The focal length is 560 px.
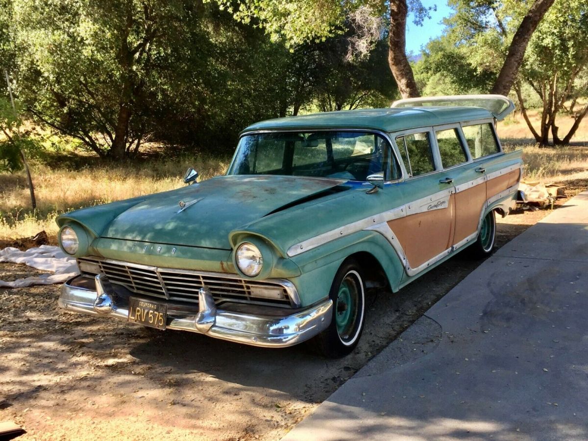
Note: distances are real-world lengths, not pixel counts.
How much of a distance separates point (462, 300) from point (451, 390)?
166cm

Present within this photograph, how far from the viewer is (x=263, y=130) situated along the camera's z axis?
503cm

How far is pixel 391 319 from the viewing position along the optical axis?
4.63 metres

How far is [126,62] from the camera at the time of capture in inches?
657

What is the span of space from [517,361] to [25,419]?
10.1ft

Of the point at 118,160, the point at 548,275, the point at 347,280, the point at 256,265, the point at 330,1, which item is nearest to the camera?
the point at 256,265

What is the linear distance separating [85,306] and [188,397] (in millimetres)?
1028

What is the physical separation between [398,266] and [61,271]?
3.77m

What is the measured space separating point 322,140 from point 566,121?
4020 cm

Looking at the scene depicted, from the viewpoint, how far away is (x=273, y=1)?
37.5 ft

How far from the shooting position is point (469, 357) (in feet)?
12.5

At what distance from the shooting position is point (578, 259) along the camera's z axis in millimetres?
6055

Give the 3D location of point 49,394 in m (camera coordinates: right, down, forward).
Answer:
(-1.51, 1.08, 3.49)

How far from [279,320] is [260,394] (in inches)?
21.6

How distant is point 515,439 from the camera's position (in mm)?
2875

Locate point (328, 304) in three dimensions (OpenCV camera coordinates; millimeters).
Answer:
(212, 515, 3455)

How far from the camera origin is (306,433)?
9.78 feet

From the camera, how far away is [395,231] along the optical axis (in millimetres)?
4238

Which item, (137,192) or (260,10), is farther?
(260,10)

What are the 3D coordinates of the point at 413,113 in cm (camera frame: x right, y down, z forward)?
(107, -96, 507)

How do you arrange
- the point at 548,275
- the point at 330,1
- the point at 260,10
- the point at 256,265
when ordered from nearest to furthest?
1. the point at 256,265
2. the point at 548,275
3. the point at 330,1
4. the point at 260,10

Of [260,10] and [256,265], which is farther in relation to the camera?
[260,10]
